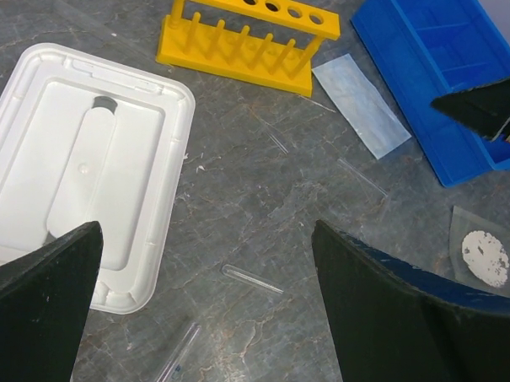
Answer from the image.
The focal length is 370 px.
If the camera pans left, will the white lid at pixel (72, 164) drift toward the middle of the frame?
Yes.

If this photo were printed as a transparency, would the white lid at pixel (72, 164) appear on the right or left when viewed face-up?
Left.

